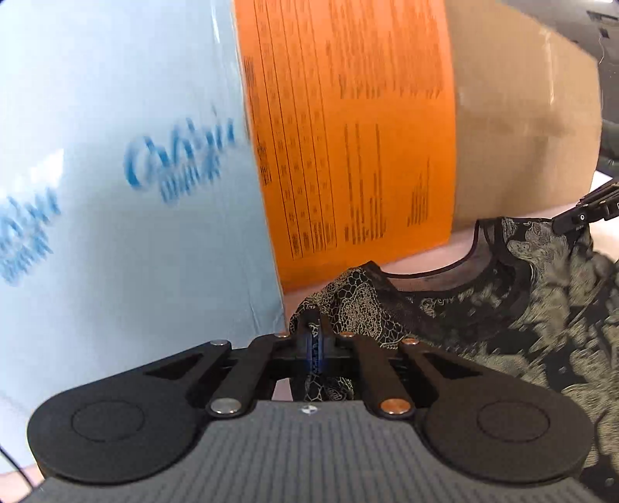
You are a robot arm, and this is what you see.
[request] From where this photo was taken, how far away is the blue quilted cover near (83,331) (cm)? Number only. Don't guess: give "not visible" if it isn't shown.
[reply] not visible
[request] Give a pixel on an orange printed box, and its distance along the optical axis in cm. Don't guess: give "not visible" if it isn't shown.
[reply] (348,136), 19.8 cm
